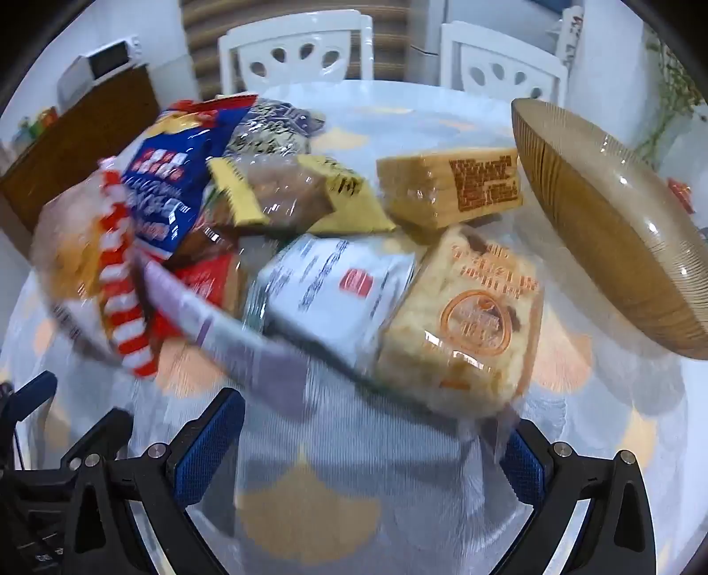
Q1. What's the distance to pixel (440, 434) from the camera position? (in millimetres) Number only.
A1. 95

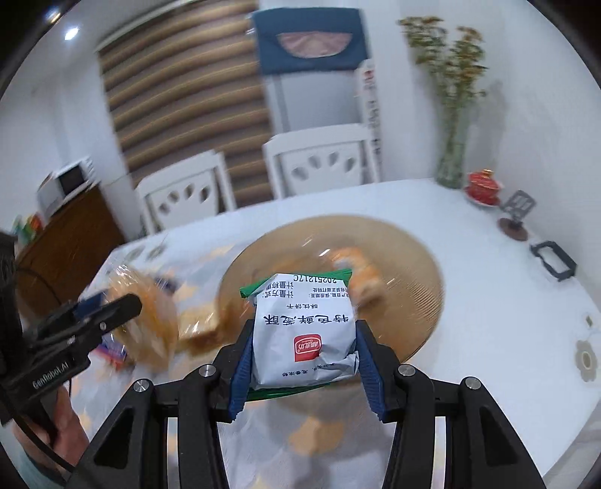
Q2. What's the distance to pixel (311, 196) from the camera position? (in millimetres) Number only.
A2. 620

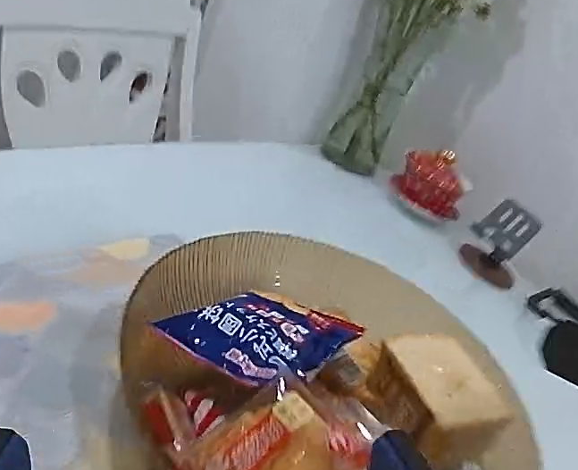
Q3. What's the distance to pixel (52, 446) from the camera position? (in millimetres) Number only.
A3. 256

